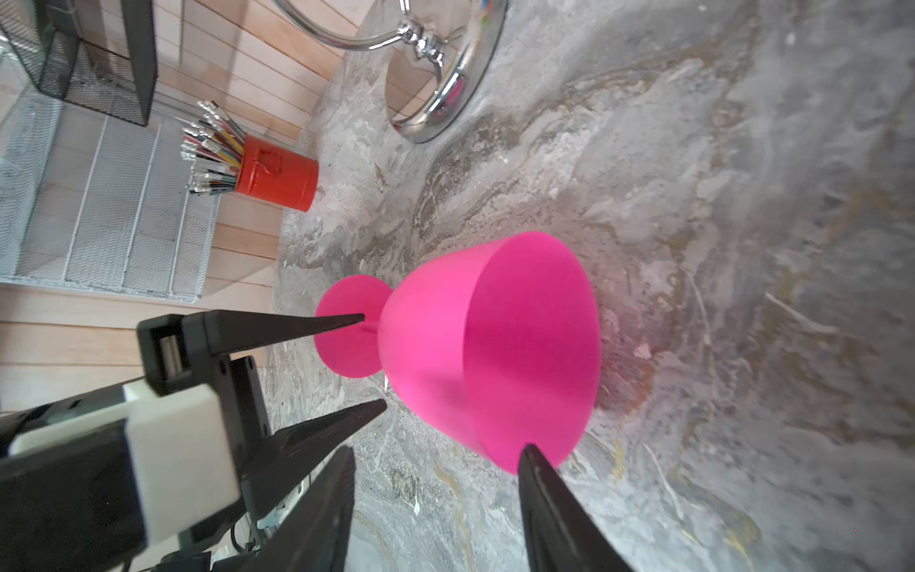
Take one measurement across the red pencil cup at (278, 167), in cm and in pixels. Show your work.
Actual span ~ 8.7 cm
Endpoints: (269, 201), (285, 148)
Apparent span = sqrt((285 - 269)**2 + (201 - 148)**2) = 55 px
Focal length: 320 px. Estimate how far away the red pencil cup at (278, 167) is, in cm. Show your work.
Depth = focal length * actual span / apparent span = 320 * 8.7 / 55 = 50.6 cm
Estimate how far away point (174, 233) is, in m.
0.620
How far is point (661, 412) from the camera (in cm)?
12.1
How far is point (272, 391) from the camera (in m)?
0.594
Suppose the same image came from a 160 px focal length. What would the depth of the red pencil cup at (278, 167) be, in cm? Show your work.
Depth = focal length * actual span / apparent span = 160 * 8.7 / 55 = 25.3 cm
